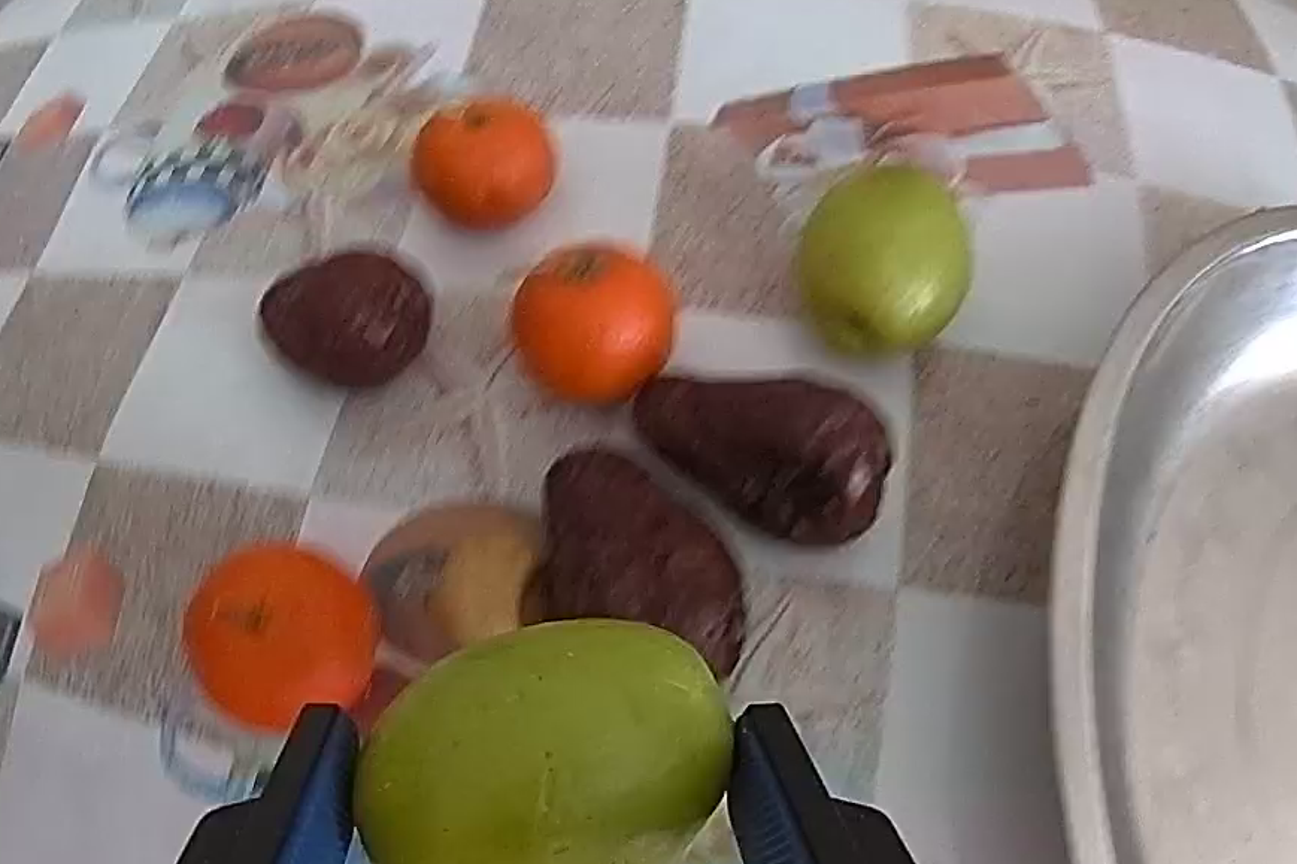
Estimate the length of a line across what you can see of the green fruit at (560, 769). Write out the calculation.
Physical size: about 4.6 cm
Opposite edges: (362, 835), (727, 714)
Apparent size = sqrt((727 - 362)^2 + (835 - 714)^2) = 385 px
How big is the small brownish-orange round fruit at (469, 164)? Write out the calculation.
Physical size: about 3.4 cm
Opposite edges: (412, 164), (555, 164)
Apparent size = 555 - 412 = 143 px
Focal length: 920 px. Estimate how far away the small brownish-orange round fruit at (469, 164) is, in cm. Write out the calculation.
Depth = focal length * physical size / apparent size = 920 * 3.4 / 143 = 21.9 cm
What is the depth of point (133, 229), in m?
0.255
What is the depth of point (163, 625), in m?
0.198
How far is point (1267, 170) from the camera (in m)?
0.187
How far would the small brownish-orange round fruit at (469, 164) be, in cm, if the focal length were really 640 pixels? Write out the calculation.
Depth = focal length * physical size / apparent size = 640 * 3.4 / 143 = 15.2 cm
